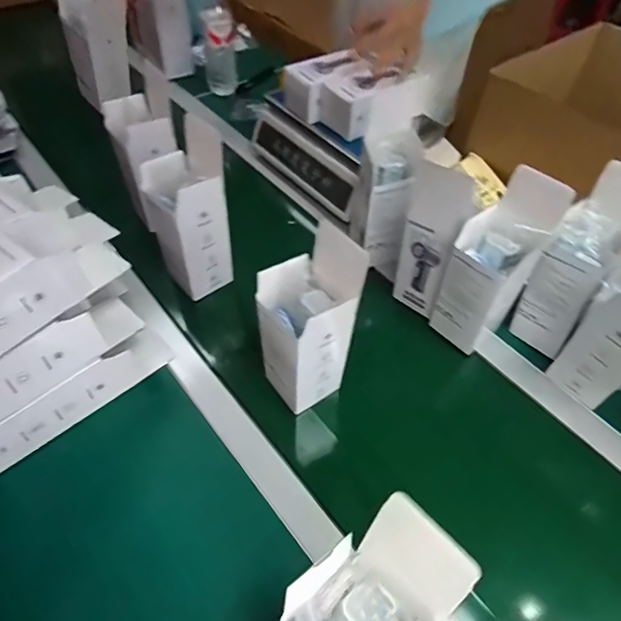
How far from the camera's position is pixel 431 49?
0.894 m

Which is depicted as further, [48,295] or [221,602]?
[221,602]

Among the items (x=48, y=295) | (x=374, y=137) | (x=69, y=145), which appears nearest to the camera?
(x=48, y=295)

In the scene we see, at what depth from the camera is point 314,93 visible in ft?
2.474

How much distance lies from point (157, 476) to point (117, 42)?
28.37 inches

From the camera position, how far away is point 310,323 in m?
0.473

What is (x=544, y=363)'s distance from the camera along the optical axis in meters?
0.650

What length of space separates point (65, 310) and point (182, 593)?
437mm

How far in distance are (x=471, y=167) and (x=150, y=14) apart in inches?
29.05

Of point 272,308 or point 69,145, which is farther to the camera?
point 69,145

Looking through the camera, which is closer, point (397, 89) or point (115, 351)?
point (115, 351)

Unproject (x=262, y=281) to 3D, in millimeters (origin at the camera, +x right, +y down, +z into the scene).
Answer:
(-50, -31, 504)

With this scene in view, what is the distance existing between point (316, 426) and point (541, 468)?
342 mm

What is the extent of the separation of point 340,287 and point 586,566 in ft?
1.862

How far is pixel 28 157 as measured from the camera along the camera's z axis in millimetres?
972

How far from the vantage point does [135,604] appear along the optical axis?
2.131 feet

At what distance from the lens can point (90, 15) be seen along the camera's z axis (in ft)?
2.575

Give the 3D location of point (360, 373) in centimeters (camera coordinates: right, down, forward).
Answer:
(8.7, 10.9, 83.3)

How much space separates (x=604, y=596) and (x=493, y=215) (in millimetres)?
575

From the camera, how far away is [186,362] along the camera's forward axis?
2.201 feet

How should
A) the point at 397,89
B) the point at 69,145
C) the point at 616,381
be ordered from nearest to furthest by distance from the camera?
the point at 616,381 < the point at 397,89 < the point at 69,145

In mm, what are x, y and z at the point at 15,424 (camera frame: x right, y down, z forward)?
(-321, 124, 524)

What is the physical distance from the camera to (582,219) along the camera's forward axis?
564mm
